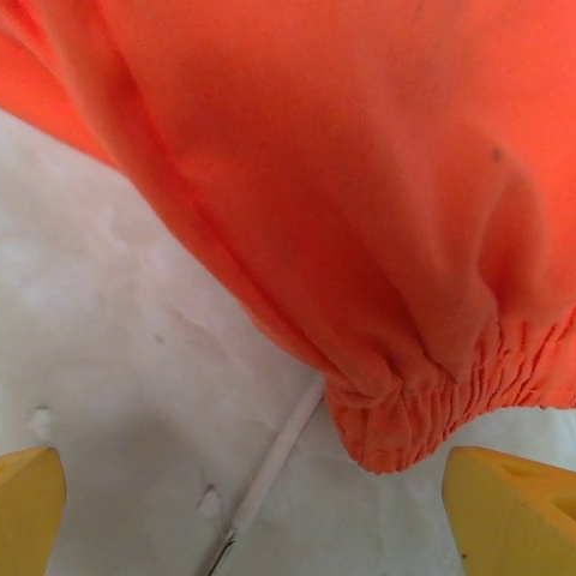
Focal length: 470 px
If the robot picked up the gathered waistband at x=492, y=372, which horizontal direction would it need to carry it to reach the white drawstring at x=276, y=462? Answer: Left
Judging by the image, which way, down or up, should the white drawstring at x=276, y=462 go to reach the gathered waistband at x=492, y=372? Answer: Up
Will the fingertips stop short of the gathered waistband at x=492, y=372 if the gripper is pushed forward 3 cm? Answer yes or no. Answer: Yes
